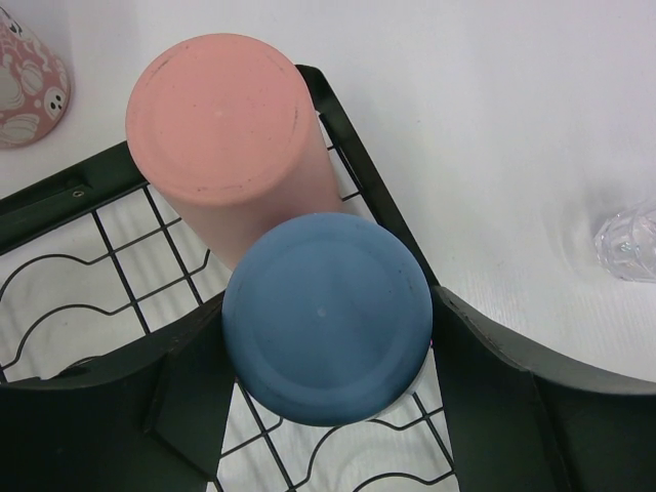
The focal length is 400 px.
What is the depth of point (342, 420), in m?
0.107
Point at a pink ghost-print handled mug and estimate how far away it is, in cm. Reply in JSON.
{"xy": [35, 87], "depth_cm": 25.5}
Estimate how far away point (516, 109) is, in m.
0.292
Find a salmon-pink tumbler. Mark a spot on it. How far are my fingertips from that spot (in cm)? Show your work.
Where the fingertips would meet: pixel (335, 298), depth: about 14.9 cm
Salmon-pink tumbler: pixel (227, 140), depth: about 12.4 cm
Ahead = object depth - fingertip depth = 12.4 - 14.9 = -2.5 cm
Right of the fingertips: about -3.4 cm
Down from the fingertips: about -5.2 cm
Distance = sqrt(ahead^2 + right^2 + down^2) = sqrt((-2.5)^2 + (-3.4)^2 + (-5.2)^2) = 6.7 cm
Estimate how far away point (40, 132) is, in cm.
27.7
